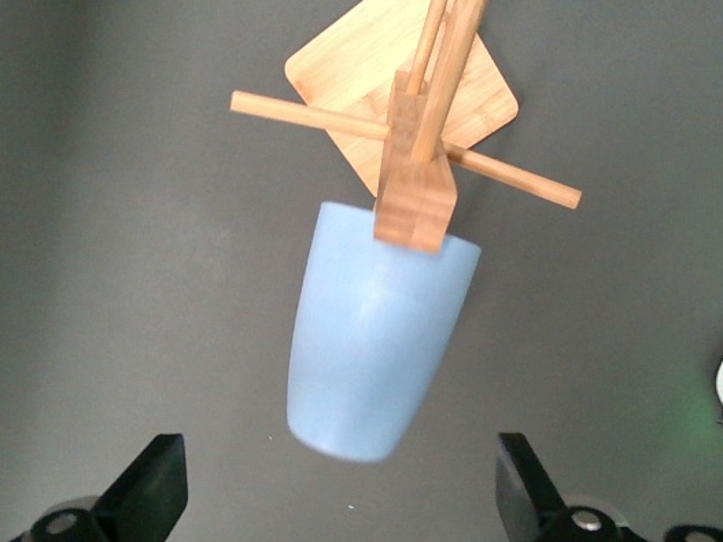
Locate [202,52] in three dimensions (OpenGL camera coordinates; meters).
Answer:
(-0.147, 0.201, -0.486)

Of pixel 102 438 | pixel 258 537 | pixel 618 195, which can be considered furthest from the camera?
pixel 258 537

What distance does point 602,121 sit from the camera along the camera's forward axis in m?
0.49

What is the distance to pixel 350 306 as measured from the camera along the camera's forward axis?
0.731 ft

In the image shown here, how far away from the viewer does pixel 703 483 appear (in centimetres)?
67.8

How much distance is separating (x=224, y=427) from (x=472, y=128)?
1.586 ft

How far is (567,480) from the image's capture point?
0.69 meters

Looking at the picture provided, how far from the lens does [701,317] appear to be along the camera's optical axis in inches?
22.52

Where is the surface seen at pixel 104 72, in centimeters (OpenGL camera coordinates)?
(-24.4, 18.9, -50.0)

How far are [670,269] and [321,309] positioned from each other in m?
0.47

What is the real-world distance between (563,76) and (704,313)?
1.012 feet

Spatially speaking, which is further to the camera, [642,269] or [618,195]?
[642,269]

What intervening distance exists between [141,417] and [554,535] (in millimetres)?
692

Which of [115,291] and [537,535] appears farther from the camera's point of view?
[115,291]

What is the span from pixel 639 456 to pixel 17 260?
30.93 inches

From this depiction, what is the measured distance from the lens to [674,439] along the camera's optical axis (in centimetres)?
65.0

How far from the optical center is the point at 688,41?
17.81 inches

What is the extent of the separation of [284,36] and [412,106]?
225 millimetres

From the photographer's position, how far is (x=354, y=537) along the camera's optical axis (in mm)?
773

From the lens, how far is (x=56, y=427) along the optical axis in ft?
2.35

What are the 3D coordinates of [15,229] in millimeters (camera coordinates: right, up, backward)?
(-382, 45, -584)

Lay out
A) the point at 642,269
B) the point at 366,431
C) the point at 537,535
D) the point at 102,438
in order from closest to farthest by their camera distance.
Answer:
the point at 537,535
the point at 366,431
the point at 642,269
the point at 102,438

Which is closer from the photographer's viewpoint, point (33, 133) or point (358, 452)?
point (358, 452)
